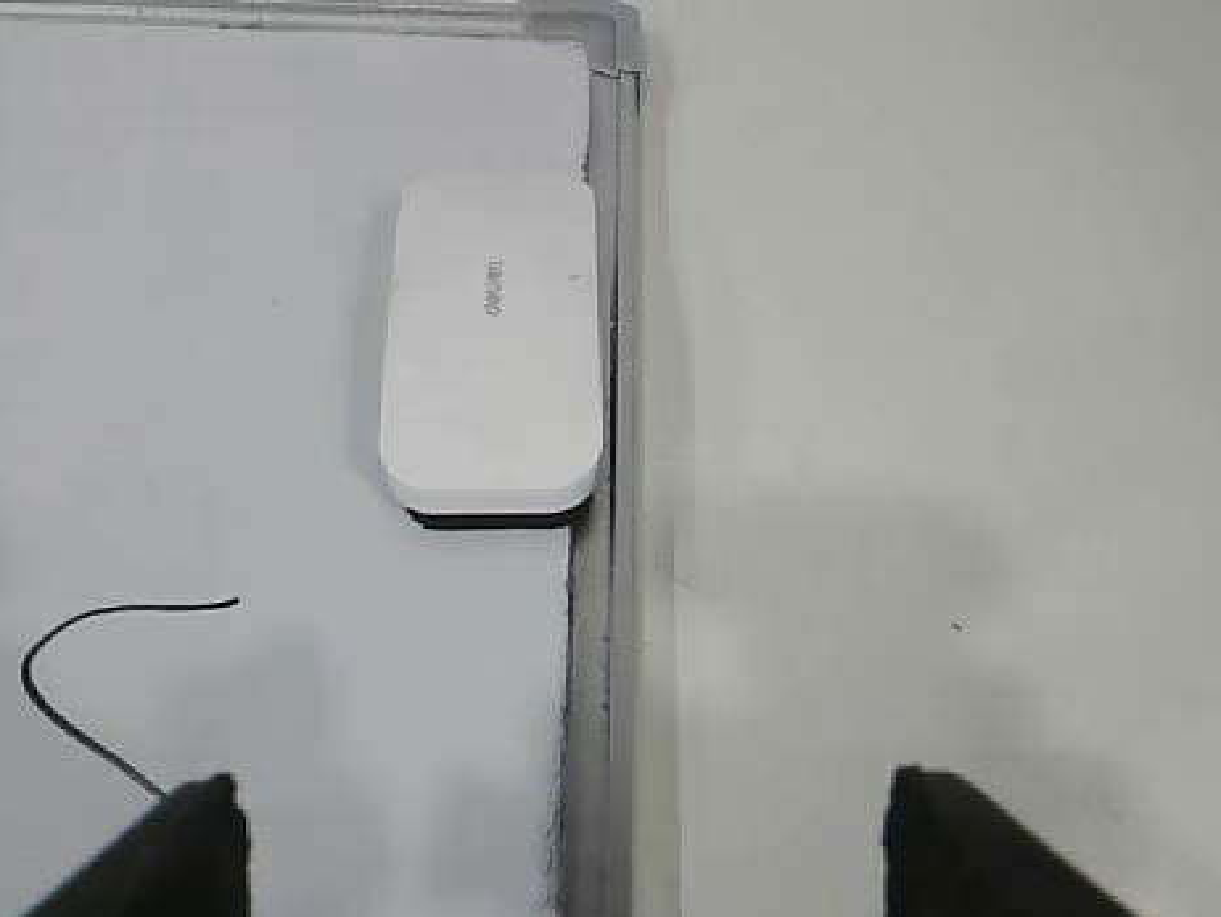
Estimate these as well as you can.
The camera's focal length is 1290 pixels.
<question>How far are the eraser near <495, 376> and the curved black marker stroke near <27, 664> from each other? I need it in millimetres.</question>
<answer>Roughly 144 mm</answer>
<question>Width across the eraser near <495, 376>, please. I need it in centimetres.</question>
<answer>Roughly 6 cm</answer>
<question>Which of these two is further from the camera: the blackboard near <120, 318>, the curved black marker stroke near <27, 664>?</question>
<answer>The blackboard</answer>
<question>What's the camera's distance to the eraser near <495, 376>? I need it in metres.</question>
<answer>Roughly 0.36 m</answer>
